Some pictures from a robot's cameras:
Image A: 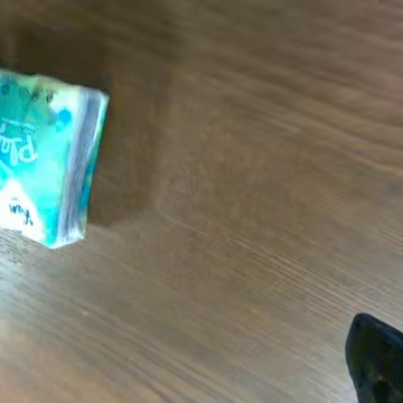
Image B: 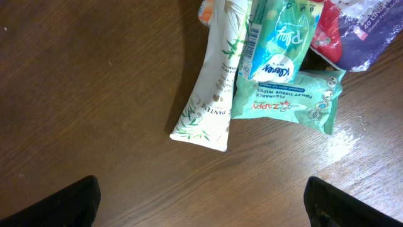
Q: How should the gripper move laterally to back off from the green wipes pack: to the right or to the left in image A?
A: Right.
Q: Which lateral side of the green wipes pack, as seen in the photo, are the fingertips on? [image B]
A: Left.
